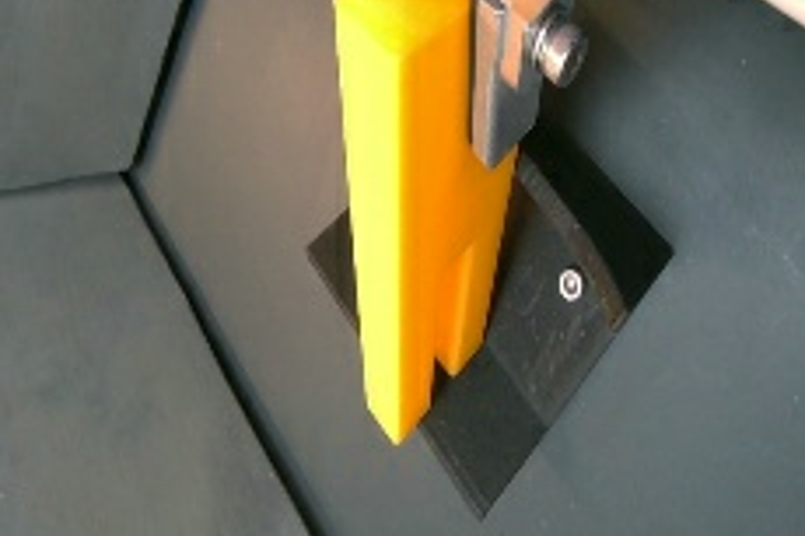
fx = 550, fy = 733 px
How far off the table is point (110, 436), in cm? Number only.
5.6
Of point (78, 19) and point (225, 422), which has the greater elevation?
point (78, 19)
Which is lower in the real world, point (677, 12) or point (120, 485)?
point (677, 12)
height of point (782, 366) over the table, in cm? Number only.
0.0
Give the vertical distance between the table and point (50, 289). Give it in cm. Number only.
5.3
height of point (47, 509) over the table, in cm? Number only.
8.5
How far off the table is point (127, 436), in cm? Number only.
5.0
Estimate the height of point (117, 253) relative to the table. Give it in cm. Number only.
2.2
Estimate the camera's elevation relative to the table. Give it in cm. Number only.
22.2
